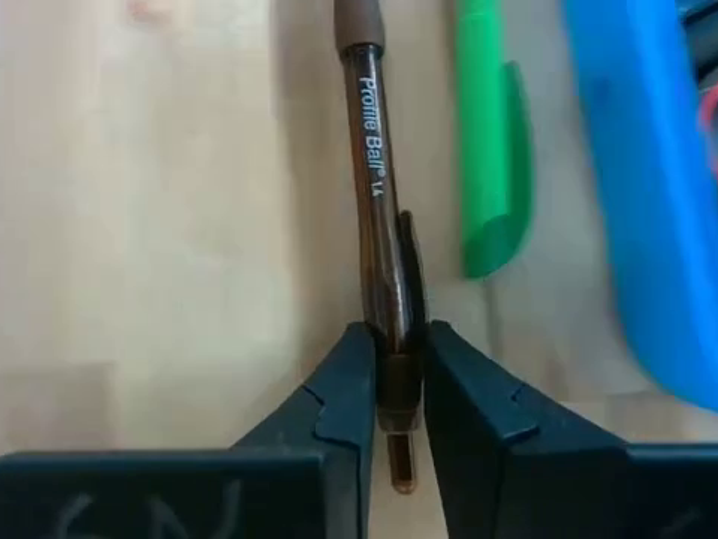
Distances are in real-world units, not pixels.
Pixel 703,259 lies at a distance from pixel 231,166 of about 9.7 cm.
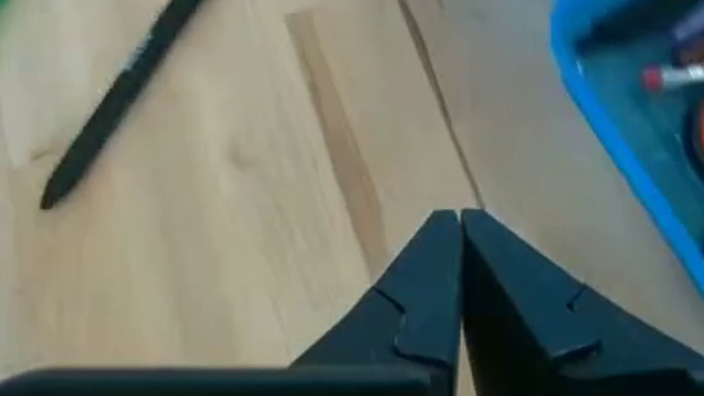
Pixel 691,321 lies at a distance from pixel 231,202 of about 16.0 cm.
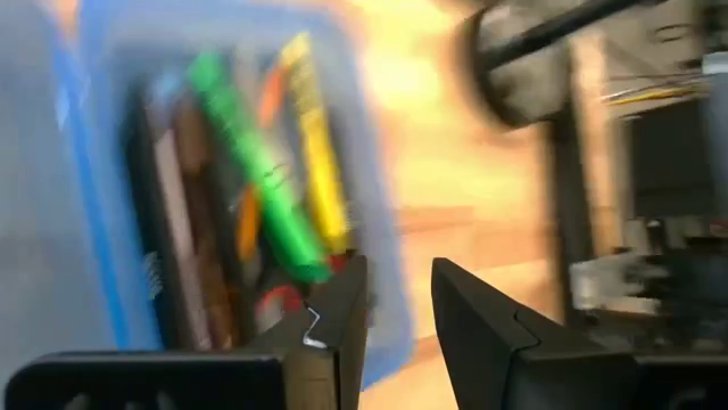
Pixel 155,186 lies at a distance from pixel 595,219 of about 44.2 cm.
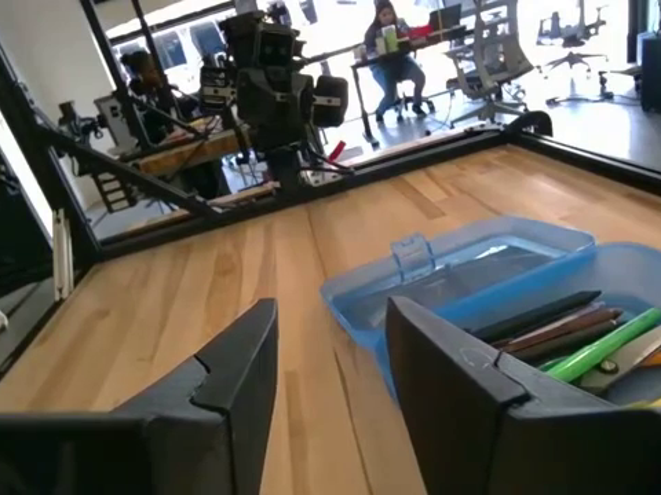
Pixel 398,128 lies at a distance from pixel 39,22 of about 276.1 cm.
